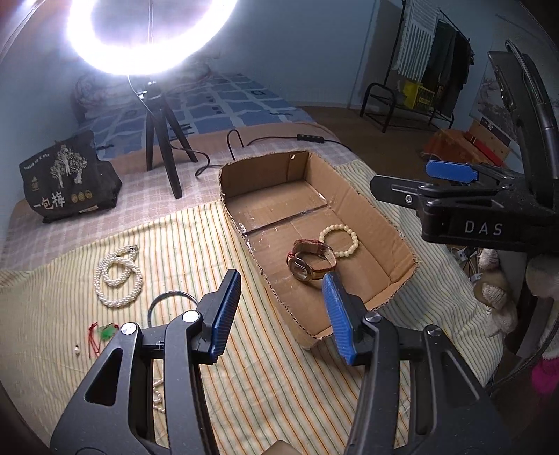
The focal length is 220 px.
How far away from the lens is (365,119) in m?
1.762

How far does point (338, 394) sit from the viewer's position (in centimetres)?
17.0

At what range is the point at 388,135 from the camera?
156.8cm

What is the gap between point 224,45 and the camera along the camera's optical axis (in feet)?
3.619

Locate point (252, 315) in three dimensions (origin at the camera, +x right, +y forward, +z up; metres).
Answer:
(-0.031, 0.226, -0.106)

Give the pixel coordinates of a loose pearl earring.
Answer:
(75,350)

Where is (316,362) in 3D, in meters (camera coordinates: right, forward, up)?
(0.039, 0.197, -0.154)

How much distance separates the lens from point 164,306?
0.217m

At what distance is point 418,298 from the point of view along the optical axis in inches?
10.01

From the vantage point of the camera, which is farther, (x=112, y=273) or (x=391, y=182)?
(x=112, y=273)

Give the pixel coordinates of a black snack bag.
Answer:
[68,179]

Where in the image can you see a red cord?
(91, 333)

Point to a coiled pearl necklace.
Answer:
[118,277]

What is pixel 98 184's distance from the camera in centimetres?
26.5

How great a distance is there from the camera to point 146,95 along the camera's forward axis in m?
0.250

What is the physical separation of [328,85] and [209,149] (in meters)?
1.743

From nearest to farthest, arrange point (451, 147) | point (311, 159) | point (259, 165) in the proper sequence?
point (259, 165)
point (311, 159)
point (451, 147)

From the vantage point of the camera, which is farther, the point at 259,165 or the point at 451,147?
the point at 451,147

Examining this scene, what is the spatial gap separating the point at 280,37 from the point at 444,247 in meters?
1.713

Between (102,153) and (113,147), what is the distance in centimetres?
3.7

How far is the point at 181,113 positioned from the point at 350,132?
1.242m
